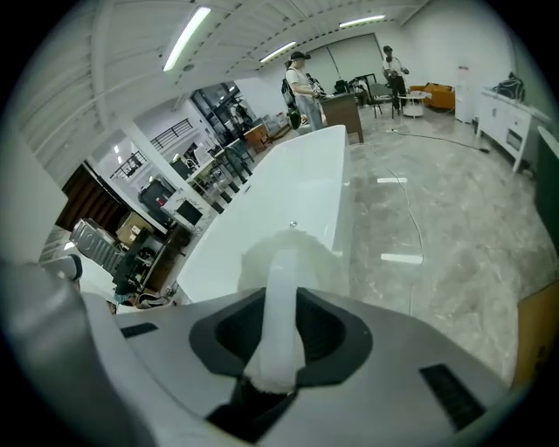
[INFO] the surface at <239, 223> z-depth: 858 millimeters.
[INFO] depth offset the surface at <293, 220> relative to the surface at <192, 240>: -1068 millimeters.
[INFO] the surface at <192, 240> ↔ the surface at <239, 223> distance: 1958 millimeters.
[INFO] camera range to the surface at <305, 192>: 1273 millimeters.
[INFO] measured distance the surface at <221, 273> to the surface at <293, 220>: 691 millimeters.
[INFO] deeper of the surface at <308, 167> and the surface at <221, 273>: The surface at <308, 167>.
